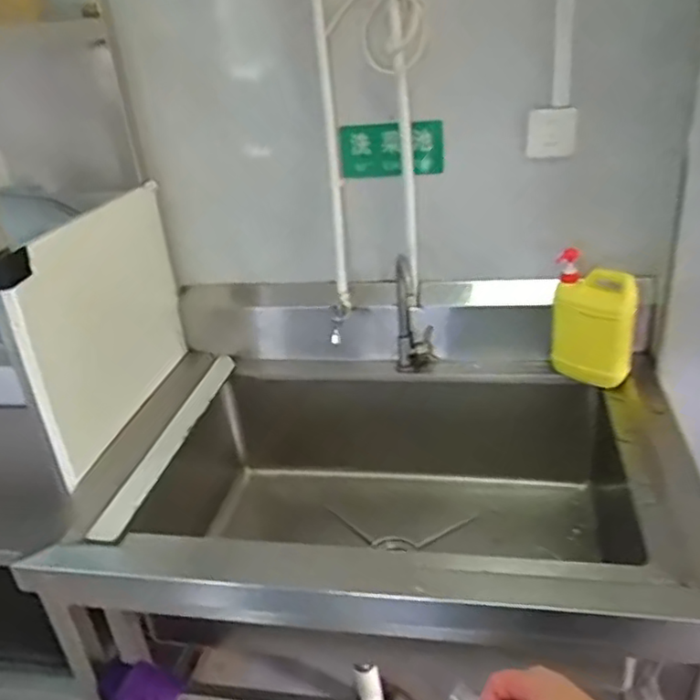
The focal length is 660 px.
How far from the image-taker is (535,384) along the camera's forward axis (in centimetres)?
131.5

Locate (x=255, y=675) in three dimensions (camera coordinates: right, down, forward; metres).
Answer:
(-0.230, 0.791, 1.594)

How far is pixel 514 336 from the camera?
4.476 ft

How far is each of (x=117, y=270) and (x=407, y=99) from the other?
65.2 cm

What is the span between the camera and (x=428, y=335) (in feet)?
4.684

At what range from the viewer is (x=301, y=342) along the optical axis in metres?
1.475

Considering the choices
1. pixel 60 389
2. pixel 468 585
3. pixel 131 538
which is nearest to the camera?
pixel 468 585

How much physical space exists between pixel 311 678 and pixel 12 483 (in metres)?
0.976

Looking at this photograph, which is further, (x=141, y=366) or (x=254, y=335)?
(x=254, y=335)

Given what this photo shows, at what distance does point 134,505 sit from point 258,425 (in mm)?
449

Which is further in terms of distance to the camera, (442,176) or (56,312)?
(442,176)

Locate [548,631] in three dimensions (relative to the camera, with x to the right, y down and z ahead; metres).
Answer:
(0.243, 0.345, 0.804)

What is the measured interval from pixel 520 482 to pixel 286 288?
65.9 centimetres

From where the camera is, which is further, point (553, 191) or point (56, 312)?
point (553, 191)

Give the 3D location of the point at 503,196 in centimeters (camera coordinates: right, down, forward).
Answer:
(31.6, -31.4, 134.5)

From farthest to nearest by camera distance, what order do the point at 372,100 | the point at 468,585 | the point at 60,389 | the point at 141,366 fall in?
the point at 141,366, the point at 372,100, the point at 60,389, the point at 468,585

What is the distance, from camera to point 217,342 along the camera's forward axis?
4.926 feet

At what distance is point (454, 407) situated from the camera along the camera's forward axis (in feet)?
4.612

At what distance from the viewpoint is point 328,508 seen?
1427 mm

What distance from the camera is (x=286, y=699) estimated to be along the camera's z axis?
103.7 centimetres

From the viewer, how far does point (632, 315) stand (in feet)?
3.803

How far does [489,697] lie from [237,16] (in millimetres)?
1540

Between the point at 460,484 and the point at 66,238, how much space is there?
0.932 m
